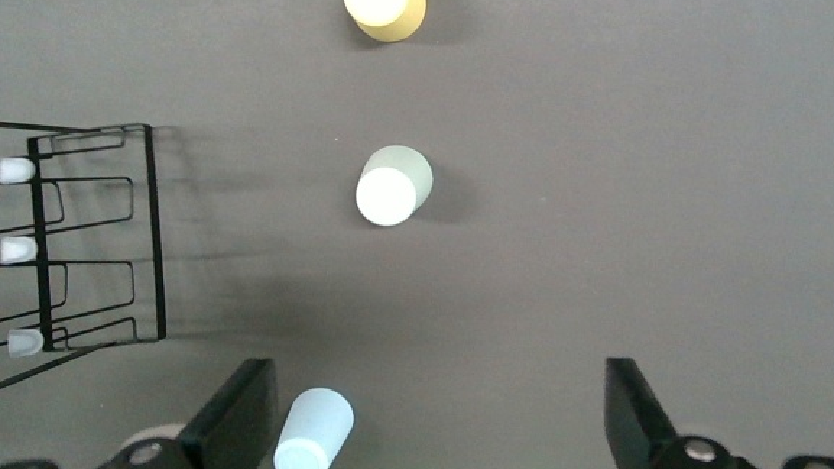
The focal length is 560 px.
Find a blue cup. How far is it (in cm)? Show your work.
Position in the image: (311, 436)
Endpoints: (285, 422), (338, 452)
Apparent span = √((338 − 285)² + (452 − 422)²) = 61 px
True span ≈ 6.6 cm
Distance from the camera = focal length × true span ÷ apparent span = 560 × 6.6 ÷ 61 = 60.6 cm
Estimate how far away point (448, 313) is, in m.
0.634
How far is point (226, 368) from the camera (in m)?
0.652
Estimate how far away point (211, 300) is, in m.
0.635
